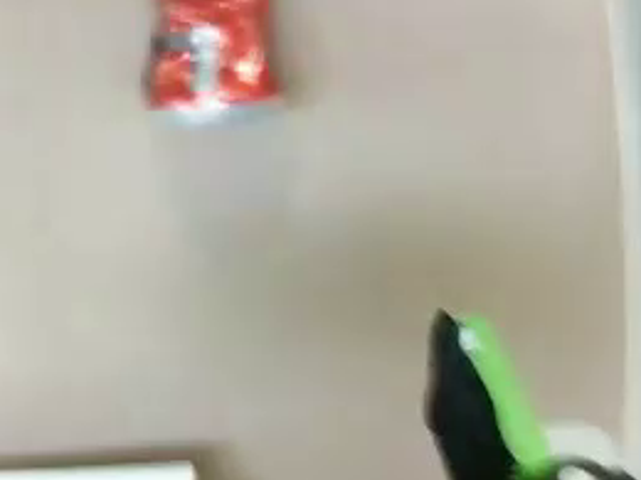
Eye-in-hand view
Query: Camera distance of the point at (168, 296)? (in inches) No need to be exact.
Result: About 14 inches
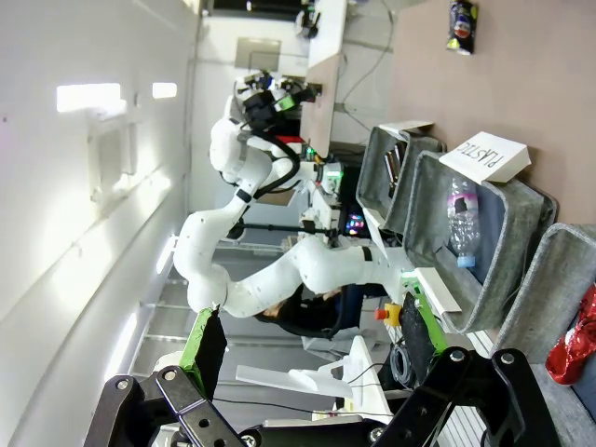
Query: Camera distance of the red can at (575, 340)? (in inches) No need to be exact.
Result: About 11 inches
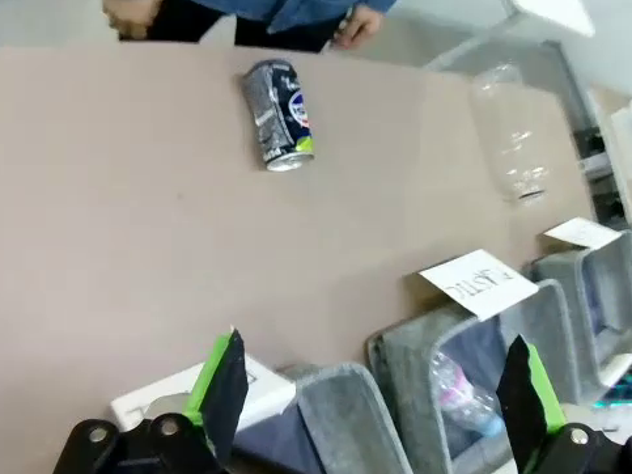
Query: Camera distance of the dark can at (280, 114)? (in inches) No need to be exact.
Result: About 19 inches
